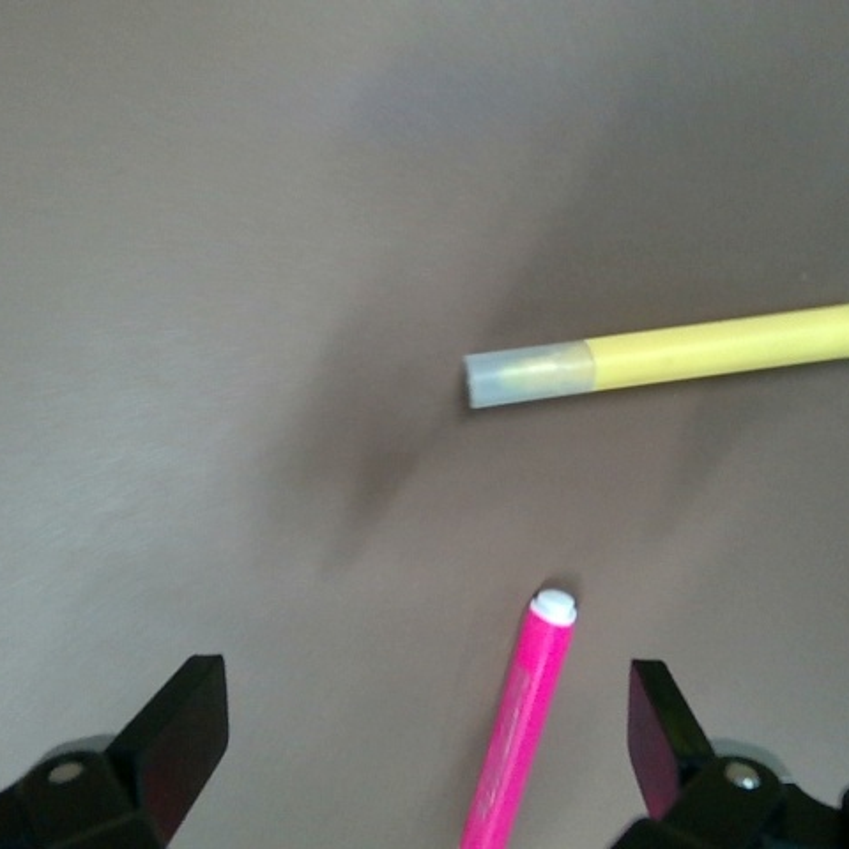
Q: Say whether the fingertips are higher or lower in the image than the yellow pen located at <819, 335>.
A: The fingertips are lower in the image.
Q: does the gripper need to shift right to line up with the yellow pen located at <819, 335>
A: Yes
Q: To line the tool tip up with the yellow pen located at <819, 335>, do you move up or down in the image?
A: Move up in the image.
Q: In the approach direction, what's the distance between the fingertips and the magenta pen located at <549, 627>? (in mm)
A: 49 mm.
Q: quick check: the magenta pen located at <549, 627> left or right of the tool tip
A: Looks like right.
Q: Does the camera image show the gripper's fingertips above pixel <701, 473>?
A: No.
